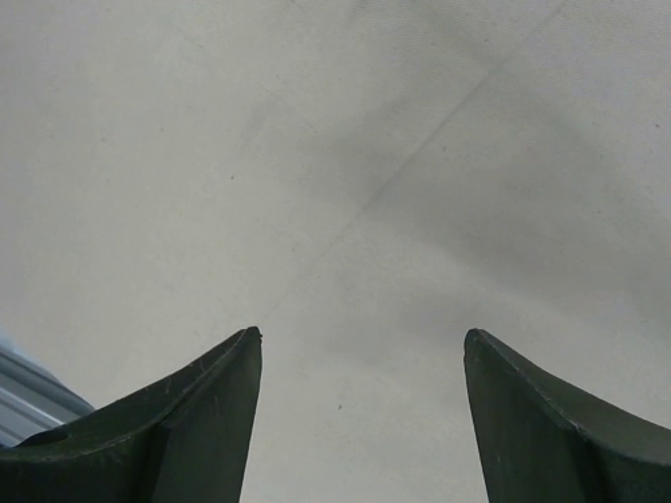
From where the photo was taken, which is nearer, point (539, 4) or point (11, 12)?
point (539, 4)

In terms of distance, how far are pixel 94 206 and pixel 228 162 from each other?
82mm

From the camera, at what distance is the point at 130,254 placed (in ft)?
0.858

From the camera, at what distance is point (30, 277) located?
298mm

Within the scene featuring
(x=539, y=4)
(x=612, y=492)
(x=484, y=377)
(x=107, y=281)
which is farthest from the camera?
(x=107, y=281)

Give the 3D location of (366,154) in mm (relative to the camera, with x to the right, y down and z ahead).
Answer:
(11, -35, 195)

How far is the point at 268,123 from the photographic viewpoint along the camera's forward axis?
205 millimetres

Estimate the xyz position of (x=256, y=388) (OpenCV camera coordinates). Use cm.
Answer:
(-2.1, 3.8, 14.4)

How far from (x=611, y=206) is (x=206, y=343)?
19.4 centimetres

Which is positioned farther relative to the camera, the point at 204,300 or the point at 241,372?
the point at 204,300

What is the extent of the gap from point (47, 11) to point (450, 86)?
166 millimetres

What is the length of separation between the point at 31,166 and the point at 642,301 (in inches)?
10.76

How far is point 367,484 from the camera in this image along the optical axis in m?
0.267

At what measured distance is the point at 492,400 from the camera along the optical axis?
0.115m

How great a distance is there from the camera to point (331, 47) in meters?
0.184

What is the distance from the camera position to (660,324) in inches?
6.98

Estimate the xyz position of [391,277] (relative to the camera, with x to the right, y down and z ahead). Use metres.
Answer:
(0.023, 0.011, 0.212)

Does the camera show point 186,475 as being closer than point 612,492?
No

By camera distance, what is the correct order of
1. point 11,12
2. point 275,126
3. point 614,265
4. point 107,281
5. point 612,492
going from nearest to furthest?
point 612,492 < point 614,265 < point 275,126 < point 11,12 < point 107,281

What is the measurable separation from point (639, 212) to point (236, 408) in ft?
0.456

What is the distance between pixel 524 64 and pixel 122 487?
156mm

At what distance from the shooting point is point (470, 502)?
0.806 ft

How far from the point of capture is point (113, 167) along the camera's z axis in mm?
243
